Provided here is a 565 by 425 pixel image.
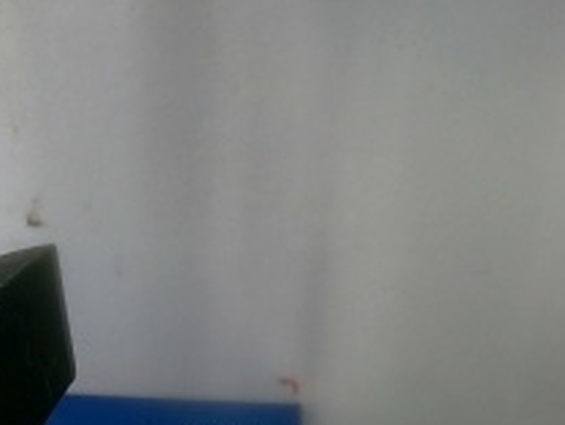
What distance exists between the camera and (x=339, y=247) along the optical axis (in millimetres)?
255

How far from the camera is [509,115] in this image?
237 mm

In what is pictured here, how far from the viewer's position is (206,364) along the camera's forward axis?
273 millimetres

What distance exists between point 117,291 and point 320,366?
9.9cm

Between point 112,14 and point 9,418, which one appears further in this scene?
point 112,14

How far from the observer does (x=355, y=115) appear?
24.1 centimetres

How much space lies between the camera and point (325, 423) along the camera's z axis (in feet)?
0.911

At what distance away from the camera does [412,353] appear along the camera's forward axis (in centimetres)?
26.6

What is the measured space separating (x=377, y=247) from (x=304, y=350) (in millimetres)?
59

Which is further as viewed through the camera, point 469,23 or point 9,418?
point 469,23

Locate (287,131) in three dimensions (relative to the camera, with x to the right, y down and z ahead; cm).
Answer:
(0.2, -3.3, 24.4)

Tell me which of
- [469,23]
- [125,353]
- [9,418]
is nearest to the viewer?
[9,418]

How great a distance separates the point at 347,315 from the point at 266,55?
0.117 meters

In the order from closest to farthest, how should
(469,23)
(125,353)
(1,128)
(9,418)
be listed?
1. (9,418)
2. (469,23)
3. (1,128)
4. (125,353)

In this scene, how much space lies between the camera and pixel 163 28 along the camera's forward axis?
237 millimetres

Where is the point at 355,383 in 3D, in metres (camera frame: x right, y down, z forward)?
(0.034, 0.080, 0.272)

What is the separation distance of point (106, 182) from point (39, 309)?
173 mm

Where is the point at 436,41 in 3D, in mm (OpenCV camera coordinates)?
(60, -67, 232)

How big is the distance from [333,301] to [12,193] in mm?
148

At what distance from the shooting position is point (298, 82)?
239mm

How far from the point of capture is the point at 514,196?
0.246 meters

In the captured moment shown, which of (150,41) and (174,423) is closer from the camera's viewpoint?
(150,41)

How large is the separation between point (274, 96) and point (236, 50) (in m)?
0.023
